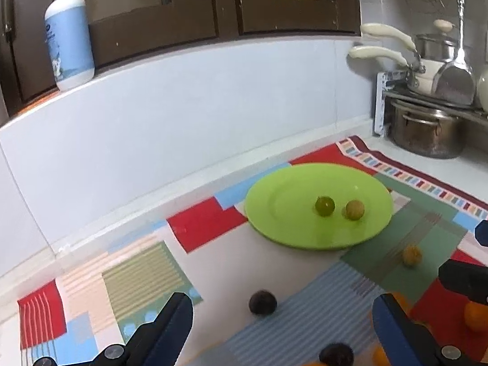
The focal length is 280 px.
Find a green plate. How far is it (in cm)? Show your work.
Pixel: (281, 201)
Opposite edges: (245, 206), (392, 206)
Size in pixels = 392 − 245 = 147 px
Real size ≈ 21.6 cm
Distance from the camera = focal length × real size ÷ size in pixels = 280 × 21.6 ÷ 147 = 41.1 cm
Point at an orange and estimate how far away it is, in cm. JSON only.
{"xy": [481, 319], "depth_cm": 21.0}
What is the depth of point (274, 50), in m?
0.394
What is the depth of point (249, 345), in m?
0.249
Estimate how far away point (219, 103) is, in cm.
38.6
